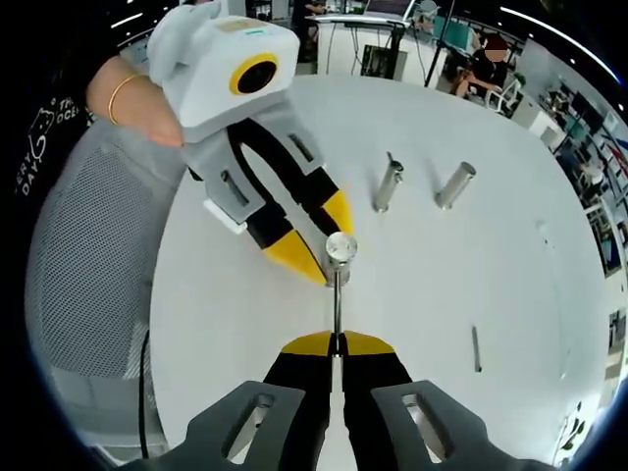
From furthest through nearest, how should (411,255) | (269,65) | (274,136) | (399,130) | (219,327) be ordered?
(399,130)
(411,255)
(219,327)
(274,136)
(269,65)

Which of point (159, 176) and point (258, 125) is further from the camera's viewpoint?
point (159, 176)

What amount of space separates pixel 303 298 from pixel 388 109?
1.152 ft

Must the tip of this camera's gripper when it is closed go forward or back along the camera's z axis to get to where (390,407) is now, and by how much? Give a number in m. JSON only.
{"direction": "back", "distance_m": 0.082}

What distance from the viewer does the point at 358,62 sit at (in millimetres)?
1301

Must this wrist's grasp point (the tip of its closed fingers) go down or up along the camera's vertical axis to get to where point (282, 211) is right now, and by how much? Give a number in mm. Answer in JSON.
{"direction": "up", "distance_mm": 79}

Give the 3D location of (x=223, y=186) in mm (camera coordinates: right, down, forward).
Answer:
(-61, -31, 108)

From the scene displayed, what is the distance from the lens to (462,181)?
17.7 centimetres

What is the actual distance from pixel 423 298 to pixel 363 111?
0.308 m

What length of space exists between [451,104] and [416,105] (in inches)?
5.98

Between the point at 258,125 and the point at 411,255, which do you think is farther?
the point at 411,255

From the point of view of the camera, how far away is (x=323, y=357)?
77 mm

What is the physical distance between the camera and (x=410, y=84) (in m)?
0.403

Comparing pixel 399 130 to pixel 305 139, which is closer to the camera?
pixel 305 139

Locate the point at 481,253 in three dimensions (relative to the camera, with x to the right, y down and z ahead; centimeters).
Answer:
(18.2, 1.7, 19.7)

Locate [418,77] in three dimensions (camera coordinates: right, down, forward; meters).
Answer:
(0.830, -1.479, 1.322)

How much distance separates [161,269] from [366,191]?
24.8cm

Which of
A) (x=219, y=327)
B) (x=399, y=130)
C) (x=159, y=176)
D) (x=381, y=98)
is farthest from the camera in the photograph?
(x=381, y=98)

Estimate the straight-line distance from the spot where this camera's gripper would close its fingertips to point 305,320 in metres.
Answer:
0.045

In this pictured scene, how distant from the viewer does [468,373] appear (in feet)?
0.454

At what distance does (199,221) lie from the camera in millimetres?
201

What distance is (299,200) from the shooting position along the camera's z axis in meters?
0.145

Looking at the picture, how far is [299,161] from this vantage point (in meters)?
0.133

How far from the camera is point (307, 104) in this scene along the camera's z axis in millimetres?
312

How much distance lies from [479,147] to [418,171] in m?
0.205

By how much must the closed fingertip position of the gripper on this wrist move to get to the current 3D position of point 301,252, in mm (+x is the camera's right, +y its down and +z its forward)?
(-20, -53, 3)

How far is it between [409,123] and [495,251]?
9.84 inches
